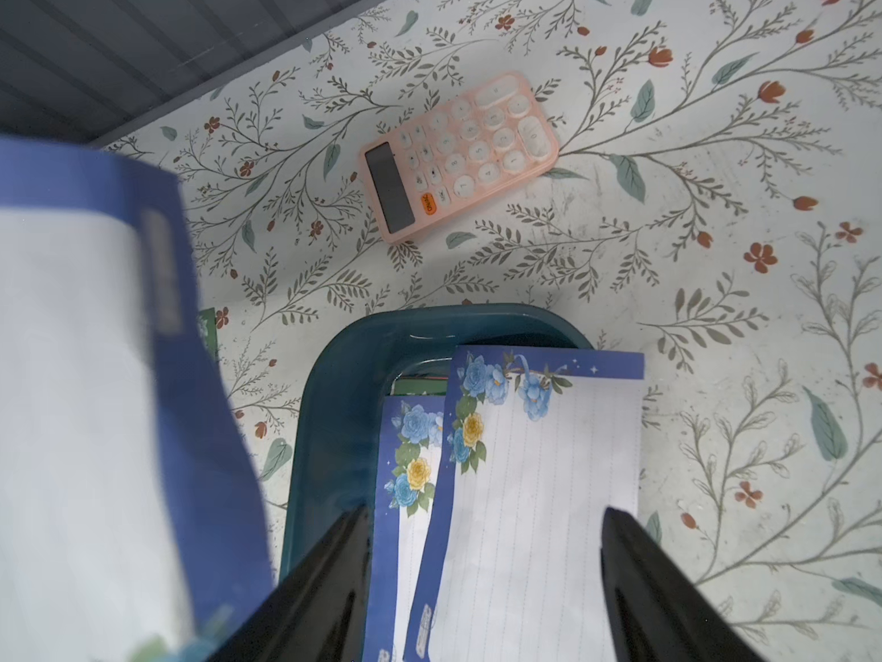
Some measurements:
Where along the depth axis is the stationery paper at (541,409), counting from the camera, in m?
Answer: I'd estimate 0.192 m.
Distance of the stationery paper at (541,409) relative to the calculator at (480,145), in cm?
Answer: Roughly 18.5 cm.
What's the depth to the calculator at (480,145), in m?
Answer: Its depth is about 0.281 m.
